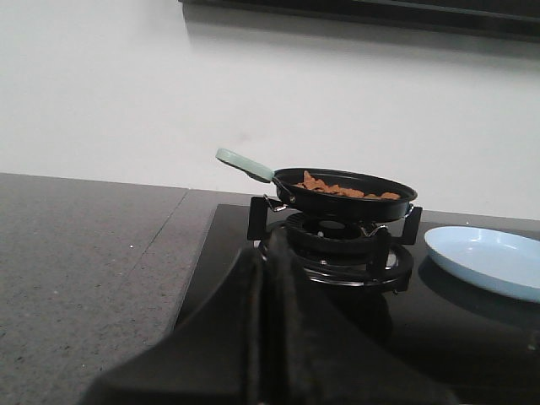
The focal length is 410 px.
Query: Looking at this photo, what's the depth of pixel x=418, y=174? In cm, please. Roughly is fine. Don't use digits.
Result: seventy-six centimetres
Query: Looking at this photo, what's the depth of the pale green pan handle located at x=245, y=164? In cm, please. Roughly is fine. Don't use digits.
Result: forty centimetres
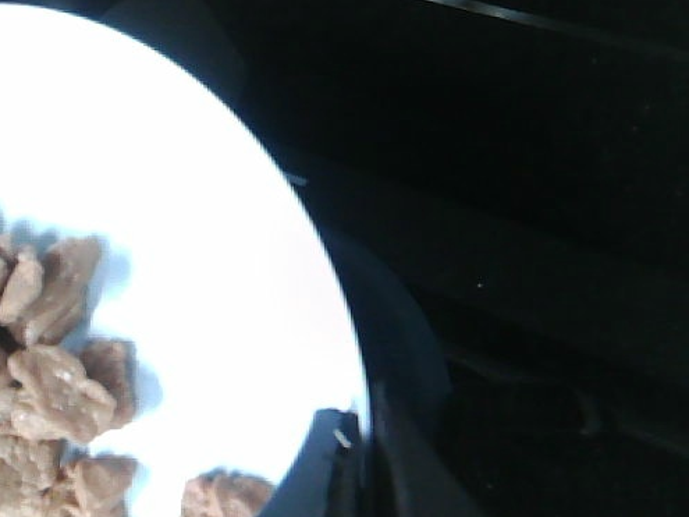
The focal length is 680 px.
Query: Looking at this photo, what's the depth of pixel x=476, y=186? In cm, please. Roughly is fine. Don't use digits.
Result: nineteen centimetres
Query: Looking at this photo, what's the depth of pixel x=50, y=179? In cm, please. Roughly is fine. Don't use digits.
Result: fifteen centimetres
